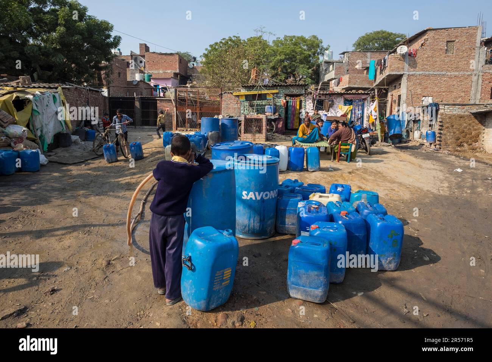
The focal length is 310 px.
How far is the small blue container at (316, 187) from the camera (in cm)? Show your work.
Endpoints: (306, 184), (326, 189)
True size ~ 35.3 cm
Size in pixels = sqrt((326 - 306)**2 + (189 - 184)**2) = 21 px
Distance from the camera = focal length * true size / size in pixels = 310 * 35.3 / 21 = 521.1 cm
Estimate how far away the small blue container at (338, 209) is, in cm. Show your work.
Endpoints: (327, 210), (355, 210)
True size ~ 38.8 cm
Size in pixels = 355 - 327 = 28 px
Distance from the camera = focal length * true size / size in pixels = 310 * 38.8 / 28 = 429.6 cm
